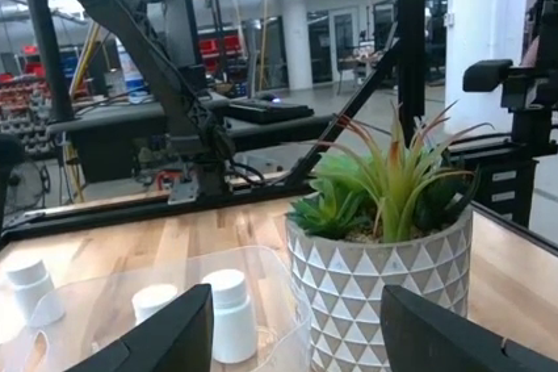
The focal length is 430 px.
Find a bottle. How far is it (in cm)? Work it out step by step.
Position in the image: (234, 331)
Endpoints: (225, 269), (237, 362)
Span in pixels = √((237 - 225)² + (362 - 269)²) = 94 px
True span ≈ 8.3 cm
Distance from the camera = focal length · true span / span in pixels = 430 · 8.3 / 94 = 38.0 cm
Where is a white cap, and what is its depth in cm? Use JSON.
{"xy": [225, 279], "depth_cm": 35.7}
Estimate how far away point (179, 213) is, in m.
0.771
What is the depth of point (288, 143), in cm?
105.5
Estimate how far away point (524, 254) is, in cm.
49.2
